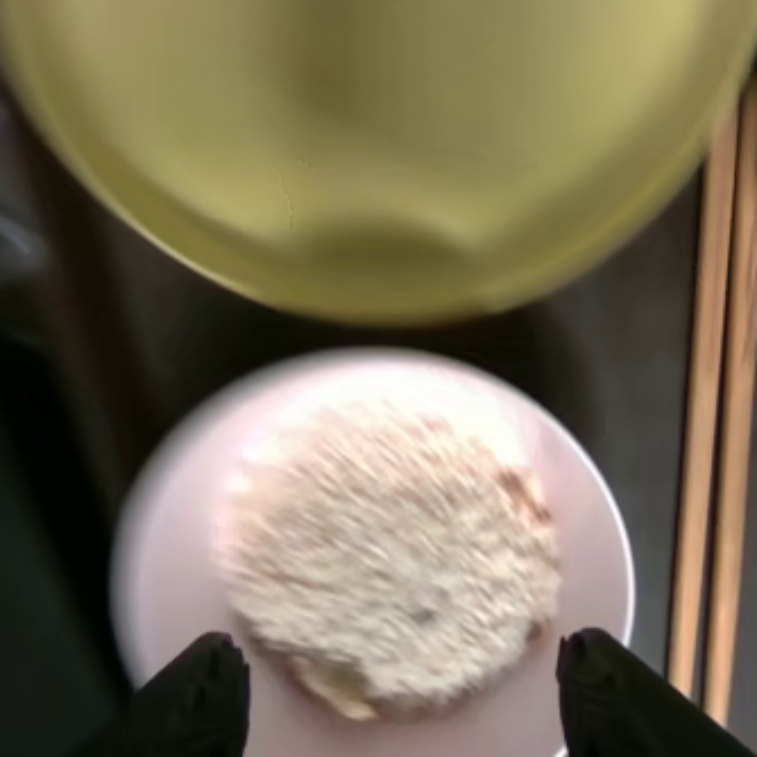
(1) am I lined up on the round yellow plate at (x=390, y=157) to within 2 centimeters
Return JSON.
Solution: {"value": false}
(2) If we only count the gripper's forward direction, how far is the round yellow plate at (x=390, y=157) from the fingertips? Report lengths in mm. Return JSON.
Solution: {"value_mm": 138}
